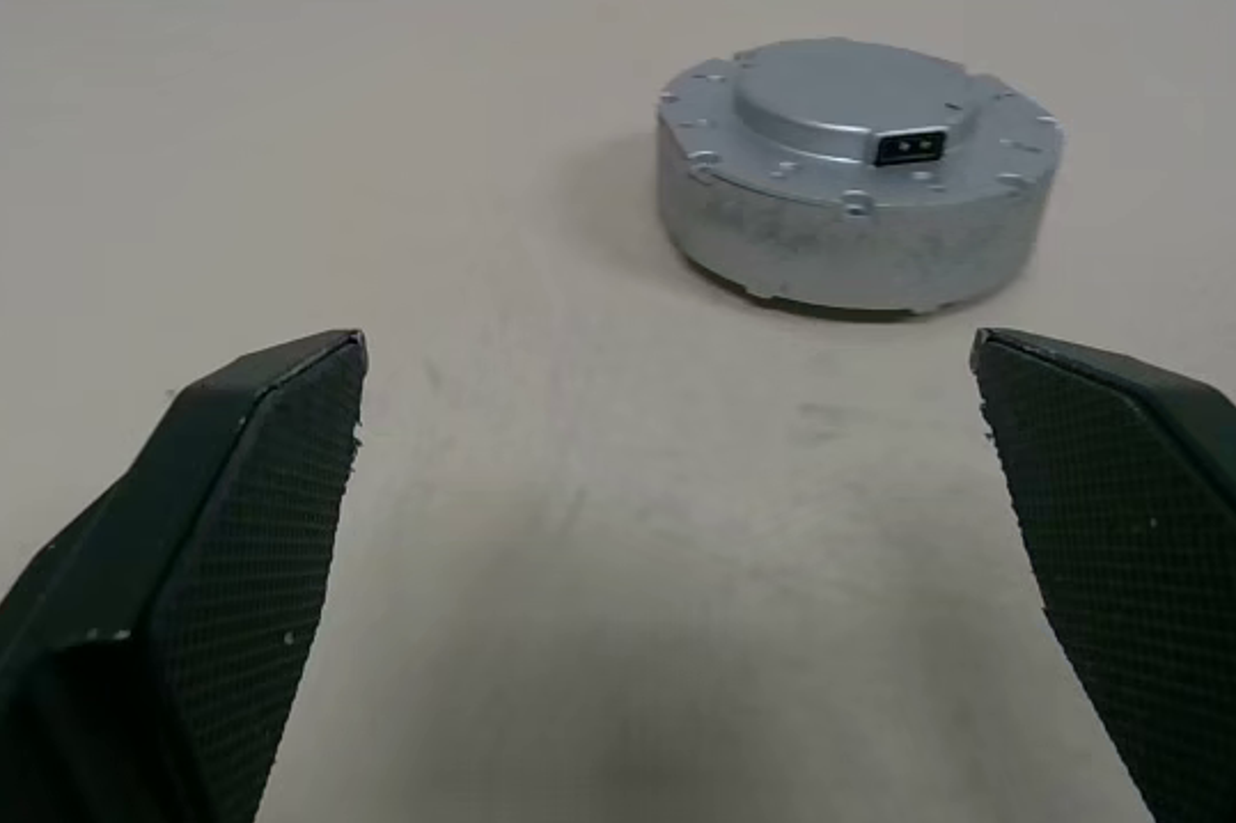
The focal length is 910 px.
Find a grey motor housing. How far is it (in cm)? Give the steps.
Location: (842, 175)
Endpoints: (658, 164), (1052, 185)
Size in pixels = √((1052 - 658)² + (185 - 164)²) = 395 px
Real size ≈ 8.2 cm
Distance = focal length · real size / size in pixels = 910 · 8.2 / 395 = 18.9 cm
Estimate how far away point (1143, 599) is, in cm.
7.1
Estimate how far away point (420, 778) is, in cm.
11.4
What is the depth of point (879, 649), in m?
0.127
